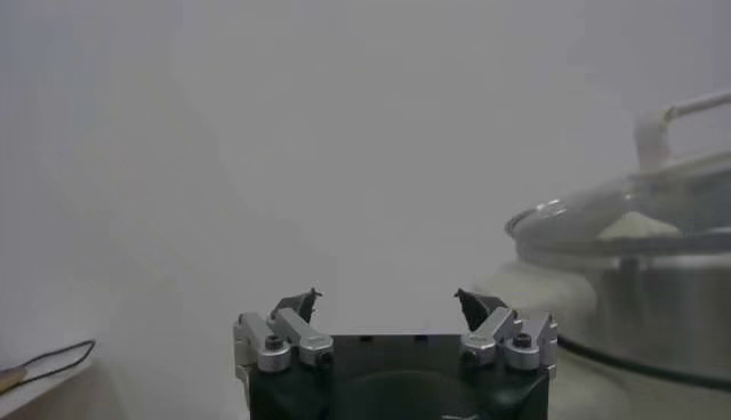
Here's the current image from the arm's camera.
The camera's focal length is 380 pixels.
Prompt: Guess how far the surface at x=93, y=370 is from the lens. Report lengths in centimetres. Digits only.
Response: 57.5

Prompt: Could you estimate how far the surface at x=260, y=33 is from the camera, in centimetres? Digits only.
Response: 52.0

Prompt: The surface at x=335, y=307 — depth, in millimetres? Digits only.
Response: 587

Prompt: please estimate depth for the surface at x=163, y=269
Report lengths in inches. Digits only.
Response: 22.0

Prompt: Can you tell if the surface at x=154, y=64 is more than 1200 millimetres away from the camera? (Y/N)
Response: N

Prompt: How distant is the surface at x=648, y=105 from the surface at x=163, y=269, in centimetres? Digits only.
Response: 77.0

